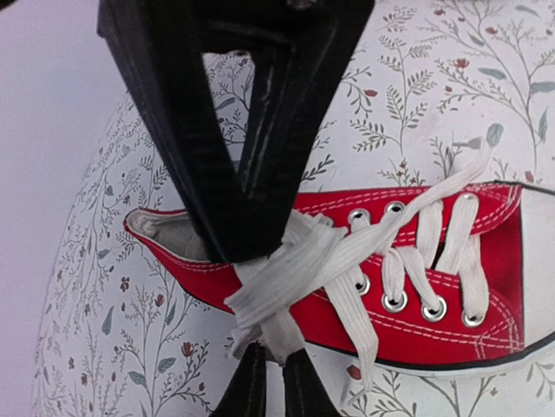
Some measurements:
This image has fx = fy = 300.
Operator: Hey, is the shoe within 4 cm of your fingertips right now? Yes or no?
Robot: No
